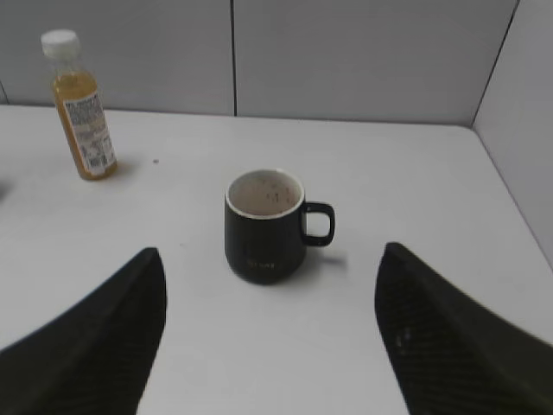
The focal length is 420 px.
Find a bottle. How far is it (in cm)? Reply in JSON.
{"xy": [73, 84], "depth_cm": 49.5}
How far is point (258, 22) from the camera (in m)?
0.601
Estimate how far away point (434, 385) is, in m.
0.088
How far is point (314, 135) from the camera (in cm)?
65.9
